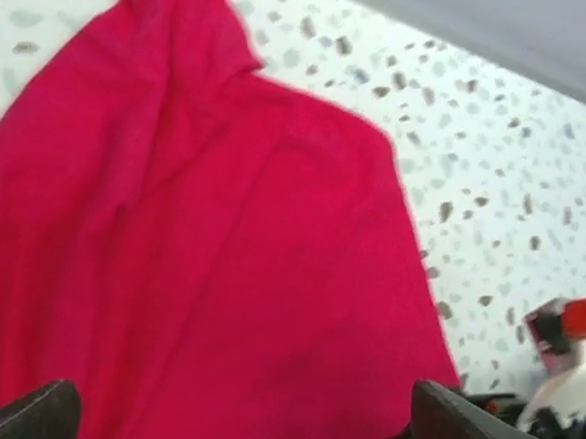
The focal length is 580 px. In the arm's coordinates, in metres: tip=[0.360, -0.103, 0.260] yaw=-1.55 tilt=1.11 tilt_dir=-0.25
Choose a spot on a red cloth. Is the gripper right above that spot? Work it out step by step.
Red cloth: pixel (174, 234)
Where the gripper would land: (66, 405)
Error right in the image ≈ 0.068 m
Error up in the image ≈ 0.124 m
Image right, in the arm's axes = (cos(yaw), sin(yaw)) = (cos(-1.55), sin(-1.55)) = (0.021, -1.000)
Image up, in the arm's axes = (-sin(yaw), cos(yaw)) = (1.000, 0.021)
Move = error right * image right + error up * image up = 0.068 * (0.021, -1.000) + 0.124 * (1.000, 0.021) = (0.125, -0.065) m
New position = tip + move = (0.360, -0.103) + (0.125, -0.065) = (0.485, -0.168) m
Length of the move = sqrt(0.125^2 + (-0.065)^2) = 0.141 m
Lined up (within 0.02 m)? 0.141 >= 0.02, so no
